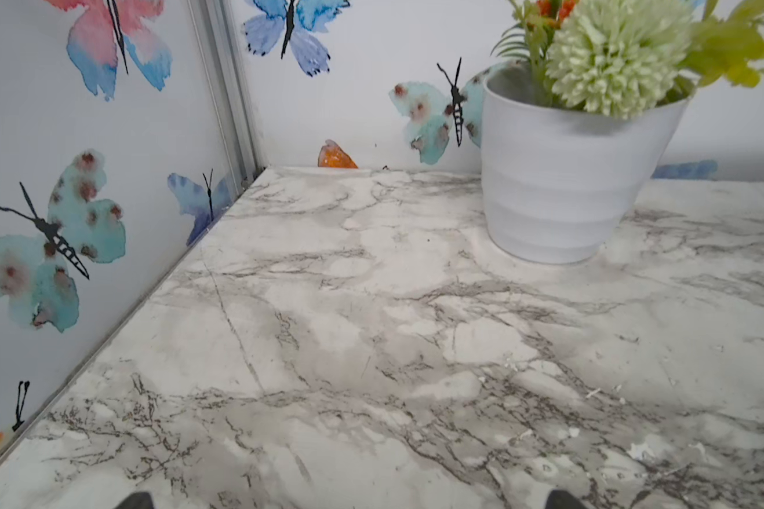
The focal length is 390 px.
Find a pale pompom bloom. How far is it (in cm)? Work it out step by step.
Position in the image: (622, 46)
Endpoints: (566, 20), (677, 68)
Span in the image = sqrt((677 - 566)^2 + (68 - 20)^2) = 121 px
Real span: about 5.9 cm
Depth = focal length * real span / span in the image = 390 * 5.9 / 121 = 19.0 cm
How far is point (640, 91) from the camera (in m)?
0.198
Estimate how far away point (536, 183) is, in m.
0.267
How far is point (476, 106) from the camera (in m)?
0.440
